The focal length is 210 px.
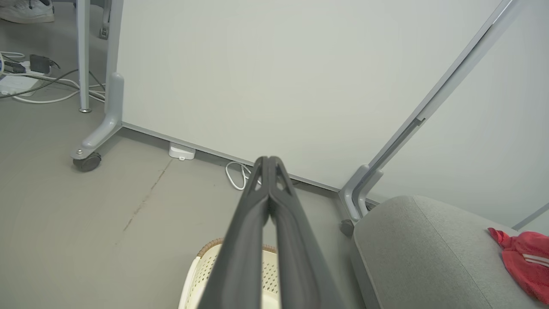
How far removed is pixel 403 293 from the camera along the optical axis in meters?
0.468

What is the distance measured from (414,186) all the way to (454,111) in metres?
0.379

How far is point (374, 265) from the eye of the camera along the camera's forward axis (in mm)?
570

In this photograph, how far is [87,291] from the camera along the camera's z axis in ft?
1.312

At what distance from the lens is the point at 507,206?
108.0 cm

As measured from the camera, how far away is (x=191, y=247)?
55.9 cm

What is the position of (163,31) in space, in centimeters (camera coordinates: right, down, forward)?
(-31.5, -32.8, 57.5)

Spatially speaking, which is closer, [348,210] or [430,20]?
[430,20]

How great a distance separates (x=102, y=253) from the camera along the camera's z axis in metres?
0.461

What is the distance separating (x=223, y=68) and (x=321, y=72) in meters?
0.304

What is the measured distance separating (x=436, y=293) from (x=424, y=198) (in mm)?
268

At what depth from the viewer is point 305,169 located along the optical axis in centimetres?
87.2

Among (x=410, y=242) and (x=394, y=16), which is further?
(x=394, y=16)

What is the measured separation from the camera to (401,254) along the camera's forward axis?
0.511 meters

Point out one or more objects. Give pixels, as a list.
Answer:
- basket [206,266]

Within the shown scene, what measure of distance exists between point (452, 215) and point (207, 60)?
0.809m

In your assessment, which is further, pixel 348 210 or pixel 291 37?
pixel 348 210

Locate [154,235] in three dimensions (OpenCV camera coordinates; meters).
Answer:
(-0.319, 0.231, 0.544)
